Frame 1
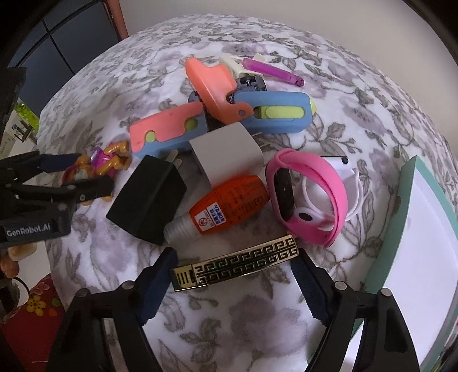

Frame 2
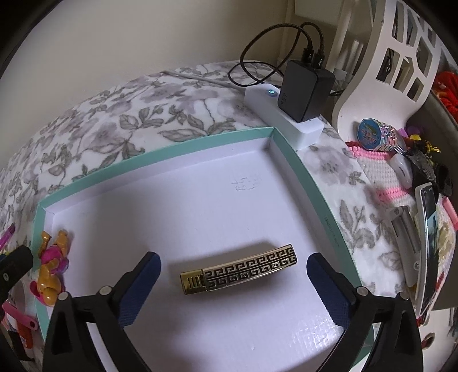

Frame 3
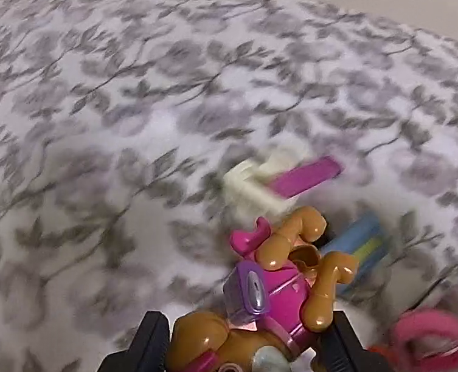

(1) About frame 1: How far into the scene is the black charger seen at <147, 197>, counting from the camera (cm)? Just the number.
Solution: 8.4
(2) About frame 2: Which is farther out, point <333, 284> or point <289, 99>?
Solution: point <289, 99>
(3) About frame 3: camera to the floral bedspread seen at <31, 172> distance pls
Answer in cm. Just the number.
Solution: 32.5
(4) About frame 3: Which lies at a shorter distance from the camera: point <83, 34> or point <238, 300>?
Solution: point <238, 300>
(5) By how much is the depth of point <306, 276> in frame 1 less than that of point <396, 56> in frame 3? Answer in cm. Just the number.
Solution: 34.3
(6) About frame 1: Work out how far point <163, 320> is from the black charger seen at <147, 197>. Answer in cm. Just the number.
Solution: 8.4
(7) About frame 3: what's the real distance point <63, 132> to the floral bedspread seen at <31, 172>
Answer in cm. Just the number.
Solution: 5.4
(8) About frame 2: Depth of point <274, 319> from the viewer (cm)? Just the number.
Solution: 11.1
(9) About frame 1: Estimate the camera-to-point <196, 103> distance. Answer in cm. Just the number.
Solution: 11.2
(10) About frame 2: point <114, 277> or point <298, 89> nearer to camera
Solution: point <114, 277>
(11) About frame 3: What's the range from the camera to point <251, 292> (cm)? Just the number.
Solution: 10.4
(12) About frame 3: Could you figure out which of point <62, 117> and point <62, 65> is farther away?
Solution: point <62, 65>
